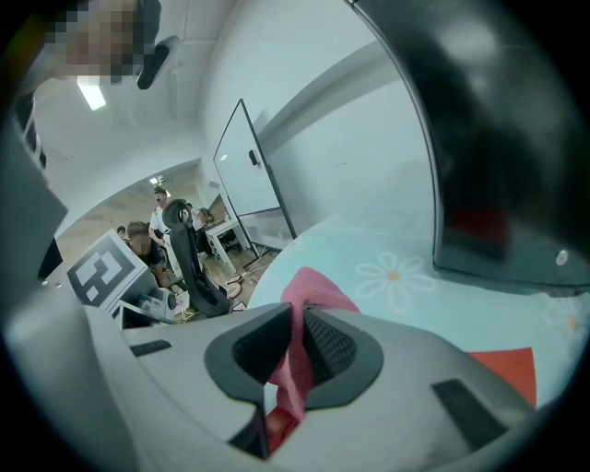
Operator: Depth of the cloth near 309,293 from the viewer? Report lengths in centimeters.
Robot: 11.3 cm
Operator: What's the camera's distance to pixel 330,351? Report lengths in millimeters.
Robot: 69 mm
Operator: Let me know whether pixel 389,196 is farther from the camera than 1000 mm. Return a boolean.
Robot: False
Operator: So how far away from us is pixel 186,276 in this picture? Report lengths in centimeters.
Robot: 63.3 cm
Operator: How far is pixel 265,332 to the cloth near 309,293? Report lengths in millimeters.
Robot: 52 mm
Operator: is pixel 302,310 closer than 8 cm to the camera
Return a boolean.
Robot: False
